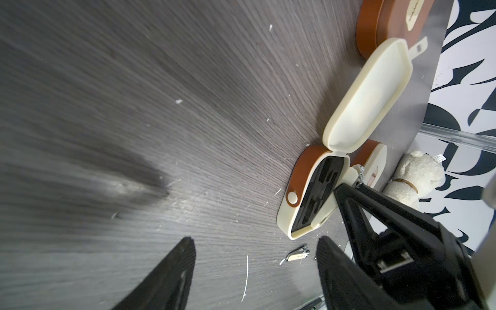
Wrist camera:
> State the distance between the gripper fingertips and the cream case seen at (x=323, y=169).
a. 1.7 cm
b. 12.6 cm
c. 6.5 cm
d. 3.3 cm
b
> State the distance between the gripper fingertips and the flipped-back lid seen at (x=381, y=81).
a. 25.9 cm
b. 17.4 cm
c. 38.7 cm
b
